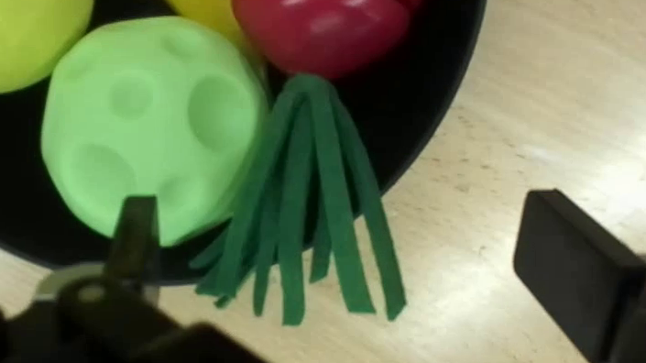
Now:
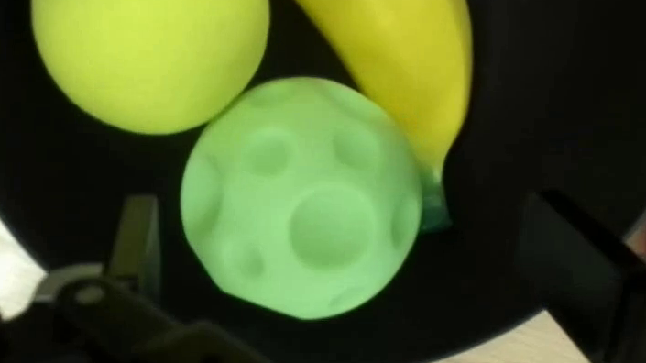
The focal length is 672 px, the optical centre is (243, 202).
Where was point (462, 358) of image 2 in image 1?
out of view
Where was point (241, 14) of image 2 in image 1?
out of view
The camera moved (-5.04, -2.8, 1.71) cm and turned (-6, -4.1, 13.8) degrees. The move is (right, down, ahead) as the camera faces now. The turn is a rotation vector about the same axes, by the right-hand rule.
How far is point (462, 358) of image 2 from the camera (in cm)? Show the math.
In image 1: out of view, so can't triangulate
Depth ≈ 25.8 cm
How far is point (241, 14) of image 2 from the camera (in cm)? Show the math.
In image 1: out of view, so can't triangulate
Depth ≈ 15.6 cm
